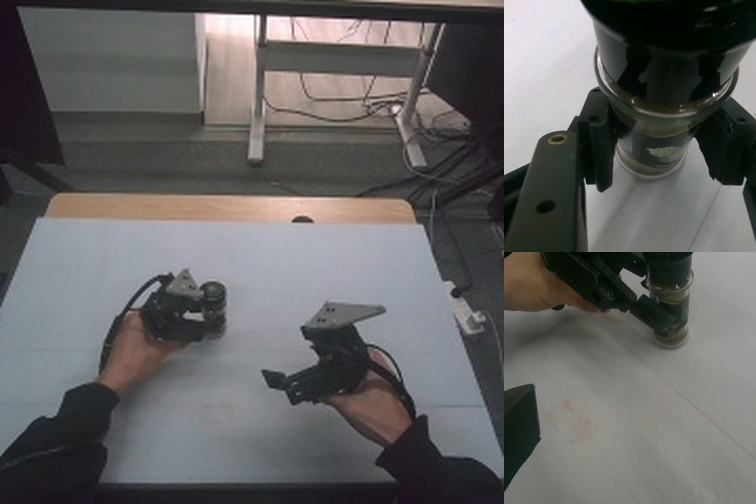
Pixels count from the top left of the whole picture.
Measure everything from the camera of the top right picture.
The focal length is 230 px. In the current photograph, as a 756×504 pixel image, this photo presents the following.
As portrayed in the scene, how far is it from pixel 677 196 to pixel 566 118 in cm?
8.3

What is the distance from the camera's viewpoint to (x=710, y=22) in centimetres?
3.4

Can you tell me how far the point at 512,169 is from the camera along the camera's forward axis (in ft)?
0.440

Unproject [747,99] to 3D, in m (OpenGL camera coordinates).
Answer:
(0.079, 0.018, -0.150)

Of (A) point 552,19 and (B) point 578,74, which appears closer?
(B) point 578,74

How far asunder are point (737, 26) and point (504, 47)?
18.3cm

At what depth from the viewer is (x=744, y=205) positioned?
4.77 inches

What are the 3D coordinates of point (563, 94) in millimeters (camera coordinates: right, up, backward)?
(-44, 21, -155)

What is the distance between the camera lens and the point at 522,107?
15.1cm

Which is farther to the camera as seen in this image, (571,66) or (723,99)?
(571,66)

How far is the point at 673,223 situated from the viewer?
0.389 ft

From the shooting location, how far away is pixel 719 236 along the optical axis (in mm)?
115

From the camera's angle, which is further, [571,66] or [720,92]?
[571,66]

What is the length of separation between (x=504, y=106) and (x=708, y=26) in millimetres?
150

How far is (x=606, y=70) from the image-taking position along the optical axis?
0.054 m

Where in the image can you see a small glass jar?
(657, 113)

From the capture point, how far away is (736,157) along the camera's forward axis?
63mm

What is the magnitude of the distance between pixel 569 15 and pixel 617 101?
16.3 centimetres
